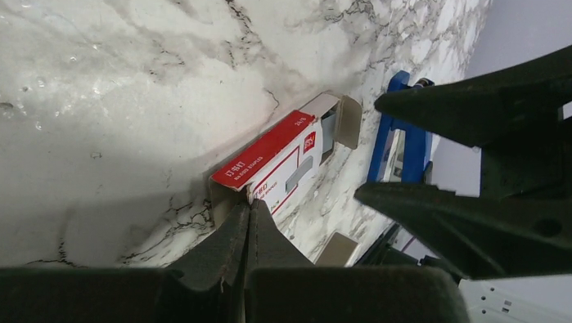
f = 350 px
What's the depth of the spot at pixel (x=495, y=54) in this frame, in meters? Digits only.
0.734
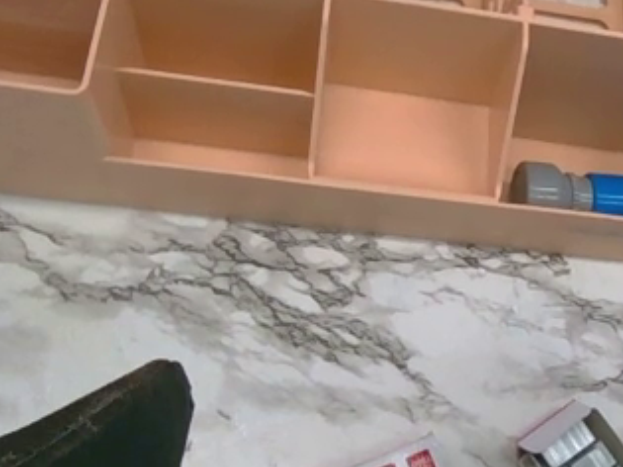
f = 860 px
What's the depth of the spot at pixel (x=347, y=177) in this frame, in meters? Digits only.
0.385
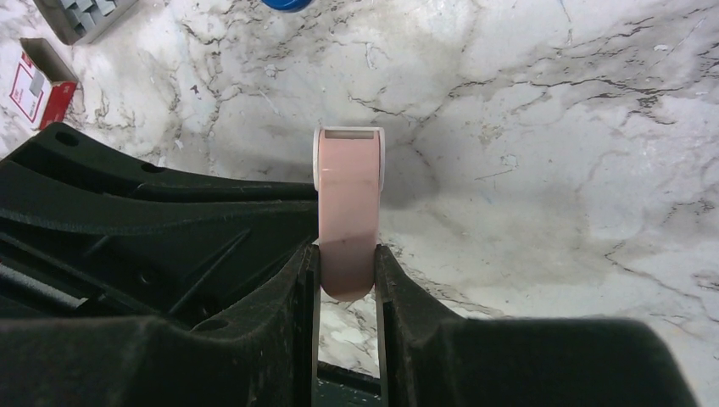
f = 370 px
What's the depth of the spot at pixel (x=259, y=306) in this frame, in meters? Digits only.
0.084
